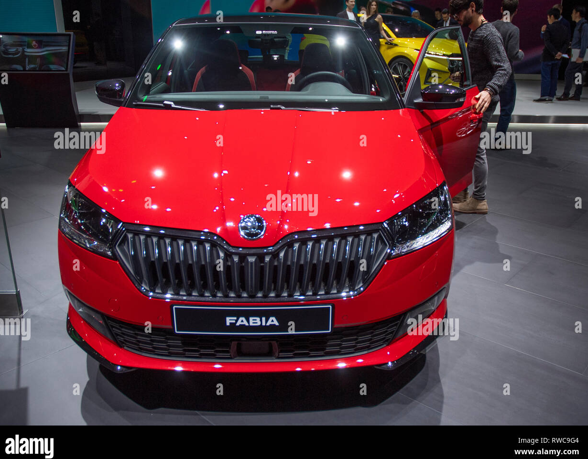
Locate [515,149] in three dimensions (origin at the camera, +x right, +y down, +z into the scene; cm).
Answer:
(255, -92, 575)

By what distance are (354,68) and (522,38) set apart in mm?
10627

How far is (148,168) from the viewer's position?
5.45 ft

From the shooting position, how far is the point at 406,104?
92.3 inches

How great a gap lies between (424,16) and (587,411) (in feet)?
35.8

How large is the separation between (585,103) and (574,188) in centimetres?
512

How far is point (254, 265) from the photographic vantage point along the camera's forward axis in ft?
4.64

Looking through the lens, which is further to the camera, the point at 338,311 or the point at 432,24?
the point at 432,24

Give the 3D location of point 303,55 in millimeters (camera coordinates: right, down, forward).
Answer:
(54, -955, 2733)

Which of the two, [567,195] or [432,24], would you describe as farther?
[432,24]

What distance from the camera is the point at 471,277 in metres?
2.80

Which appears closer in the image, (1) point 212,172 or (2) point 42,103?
(1) point 212,172

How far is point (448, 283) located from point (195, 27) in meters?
1.84

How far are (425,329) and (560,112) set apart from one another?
7.08 meters

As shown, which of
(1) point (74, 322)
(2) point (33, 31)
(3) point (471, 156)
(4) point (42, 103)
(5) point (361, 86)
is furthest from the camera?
(2) point (33, 31)

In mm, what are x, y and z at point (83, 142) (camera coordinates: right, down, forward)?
(-2571, -1067, 6083)

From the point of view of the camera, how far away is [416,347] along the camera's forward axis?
5.45ft

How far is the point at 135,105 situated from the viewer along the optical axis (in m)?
2.18

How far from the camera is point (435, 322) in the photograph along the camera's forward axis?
172 cm

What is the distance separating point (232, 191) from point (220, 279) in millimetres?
281

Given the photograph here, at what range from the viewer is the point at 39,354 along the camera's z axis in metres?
2.10

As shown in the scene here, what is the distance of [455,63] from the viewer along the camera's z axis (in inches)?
270

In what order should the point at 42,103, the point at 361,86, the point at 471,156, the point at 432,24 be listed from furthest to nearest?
the point at 432,24, the point at 42,103, the point at 471,156, the point at 361,86
